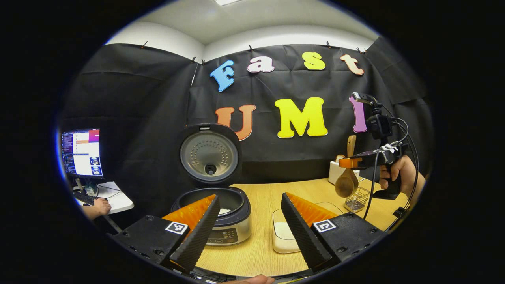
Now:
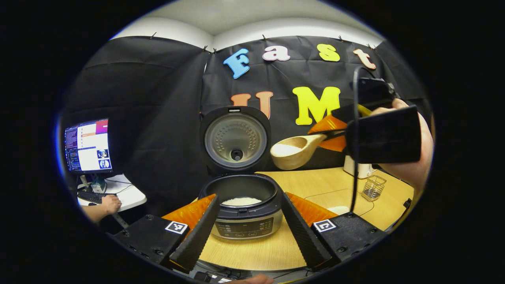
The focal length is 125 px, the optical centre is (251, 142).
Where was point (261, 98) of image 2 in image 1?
[244, 112]
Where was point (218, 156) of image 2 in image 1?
[194, 169]
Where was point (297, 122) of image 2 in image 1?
[279, 135]
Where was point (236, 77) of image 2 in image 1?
[221, 90]
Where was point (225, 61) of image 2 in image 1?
[212, 74]
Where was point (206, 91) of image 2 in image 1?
[193, 104]
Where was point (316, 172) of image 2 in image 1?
[300, 184]
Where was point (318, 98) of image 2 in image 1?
[301, 110]
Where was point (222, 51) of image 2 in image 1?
[210, 63]
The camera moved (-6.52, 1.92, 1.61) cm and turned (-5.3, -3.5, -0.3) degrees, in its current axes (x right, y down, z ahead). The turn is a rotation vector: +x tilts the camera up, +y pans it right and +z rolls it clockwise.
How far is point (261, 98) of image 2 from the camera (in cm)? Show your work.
Same point in image 1: (244, 112)
Lens distortion: too large to triangulate
Depth by eye: about 79.4 cm
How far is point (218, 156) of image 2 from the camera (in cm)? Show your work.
Same point in image 1: (194, 169)
Lens distortion: too large to triangulate
Depth by eye: about 38.1 cm
